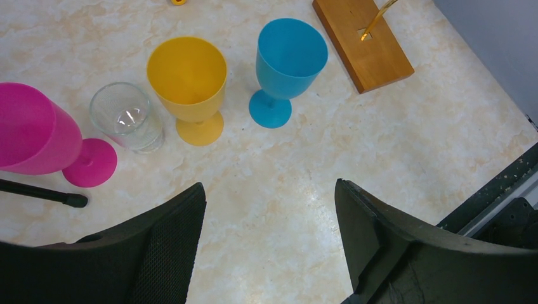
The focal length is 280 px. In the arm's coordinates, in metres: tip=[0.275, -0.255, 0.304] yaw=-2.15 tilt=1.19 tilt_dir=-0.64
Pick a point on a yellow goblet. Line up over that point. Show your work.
Yellow goblet: at (187, 71)
Going straight down, the gripper lands at: (243, 223)
Offset right in the picture ≈ -0.083 m
Offset up in the picture ≈ 0.174 m
Picture right, in the arm's axes = (cos(yaw), sin(yaw)) = (cos(-2.15), sin(-2.15)) = (-0.547, -0.837)
Picture up, in the arm's axes = (-sin(yaw), cos(yaw)) = (0.837, -0.547)
Move = offset right * picture right + offset up * picture up = -0.083 * (-0.547, -0.837) + 0.174 * (0.837, -0.547) = (0.191, -0.026) m
Goal = tip + move = (0.275, -0.255) + (0.191, -0.026) = (0.466, -0.281) m
Distance to move = sqrt(0.191^2 + (-0.026)^2) = 0.193 m
Lined up to begin with (within 0.02 m)? 0.193 >= 0.02, so no
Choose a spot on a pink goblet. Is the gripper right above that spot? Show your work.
Pink goblet: at (51, 144)
Going straight down, the gripper lands at: (243, 223)
Offset right in the picture ≈ -0.189 m
Offset up in the picture ≈ 0.057 m
Picture right, in the arm's axes = (cos(yaw), sin(yaw)) = (cos(-2.15), sin(-2.15)) = (-0.547, -0.837)
Picture up, in the arm's axes = (-sin(yaw), cos(yaw)) = (0.837, -0.547)
Move = offset right * picture right + offset up * picture up = -0.189 * (-0.547, -0.837) + 0.057 * (0.837, -0.547) = (0.151, 0.127) m
Goal = tip + move = (0.275, -0.255) + (0.151, 0.127) = (0.426, -0.128) m
Distance to move = sqrt(0.151^2 + 0.127^2) = 0.197 m
Lined up (within 0.02 m)? 0.197 >= 0.02, so no
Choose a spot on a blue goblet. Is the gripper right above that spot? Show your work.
Blue goblet: at (292, 57)
Going straight down, the gripper lands at: (243, 223)
Offset right in the picture ≈ 0.053 m
Offset up in the picture ≈ 0.219 m
Picture right, in the arm's axes = (cos(yaw), sin(yaw)) = (cos(-2.15), sin(-2.15)) = (-0.547, -0.837)
Picture up, in the arm's axes = (-sin(yaw), cos(yaw)) = (0.837, -0.547)
Move = offset right * picture right + offset up * picture up = 0.053 * (-0.547, -0.837) + 0.219 * (0.837, -0.547) = (0.154, -0.164) m
Goal = tip + move = (0.275, -0.255) + (0.154, -0.164) = (0.429, -0.419) m
Distance to move = sqrt(0.154^2 + (-0.164)^2) = 0.225 m
Lined up (within 0.02 m)? 0.225 >= 0.02, so no
